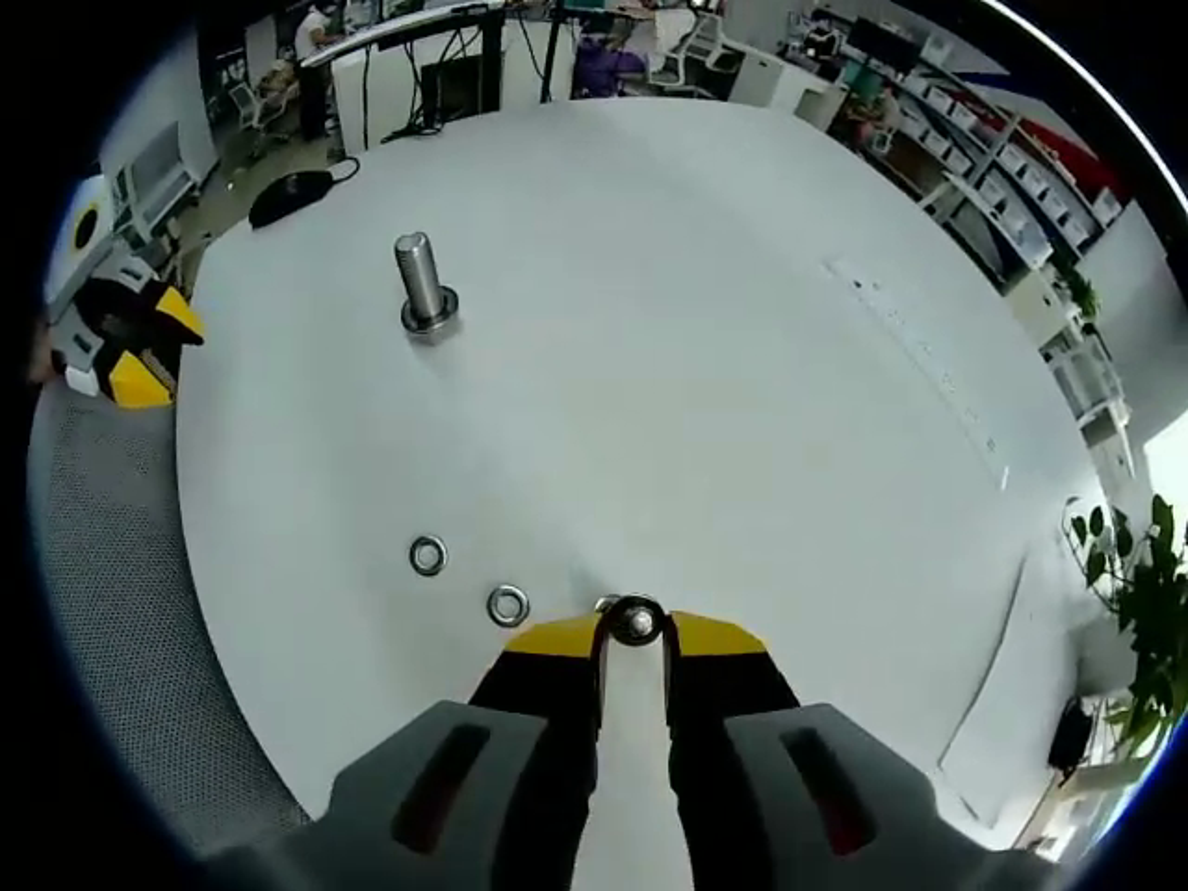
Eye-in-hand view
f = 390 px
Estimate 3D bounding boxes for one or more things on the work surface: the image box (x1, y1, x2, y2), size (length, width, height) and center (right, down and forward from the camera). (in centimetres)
1. silver metal bolt: [394, 232, 458, 336], [3.5, 2.5, 6.8], [-9.5, -8.3, 19.1] cm

